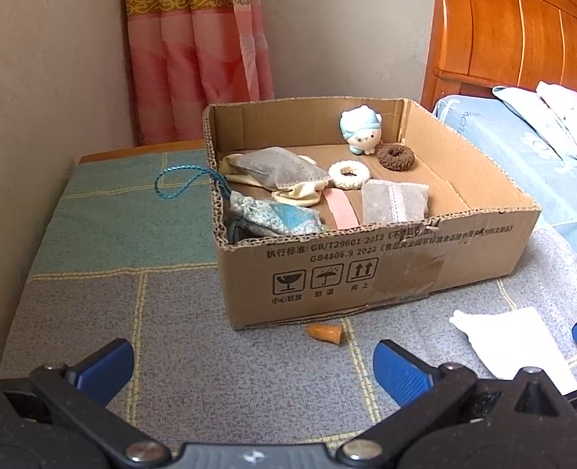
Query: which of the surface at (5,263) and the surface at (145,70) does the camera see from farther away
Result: the surface at (145,70)
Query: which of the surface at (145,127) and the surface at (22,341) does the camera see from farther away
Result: the surface at (145,127)
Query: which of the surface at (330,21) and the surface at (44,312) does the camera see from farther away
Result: the surface at (330,21)
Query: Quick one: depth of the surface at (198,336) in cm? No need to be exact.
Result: approximately 24 cm
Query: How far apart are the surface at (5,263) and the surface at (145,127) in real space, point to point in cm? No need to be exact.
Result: approximately 60 cm
